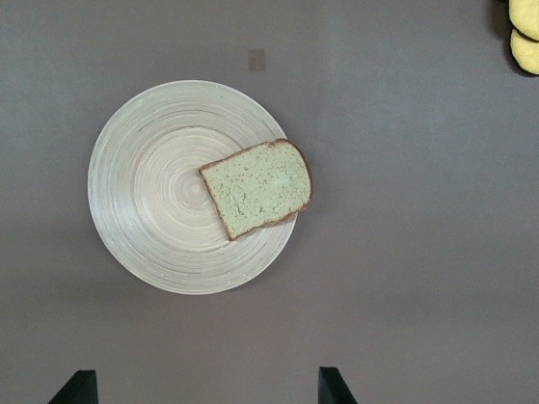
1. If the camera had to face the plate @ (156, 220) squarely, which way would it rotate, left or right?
Left.
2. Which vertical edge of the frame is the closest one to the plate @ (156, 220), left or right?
Left.
